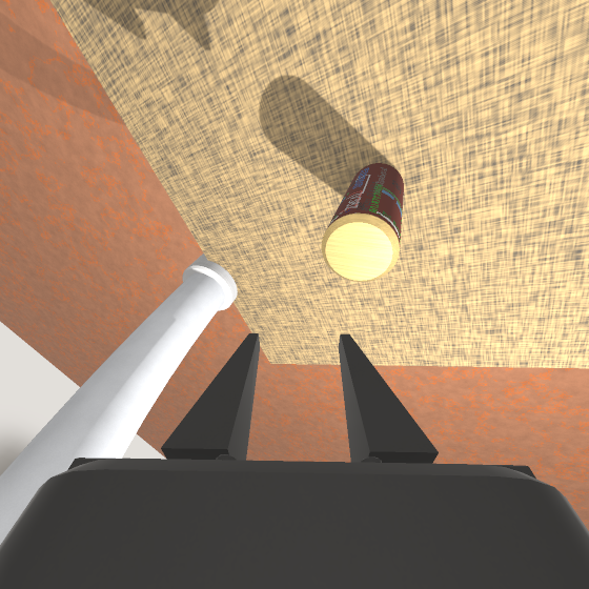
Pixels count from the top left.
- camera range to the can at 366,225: 17.3 centimeters
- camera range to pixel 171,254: 157.7 centimeters
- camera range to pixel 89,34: 28.1 centimeters
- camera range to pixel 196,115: 29.7 centimeters
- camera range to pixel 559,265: 27.5 centimeters
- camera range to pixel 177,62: 27.2 centimeters
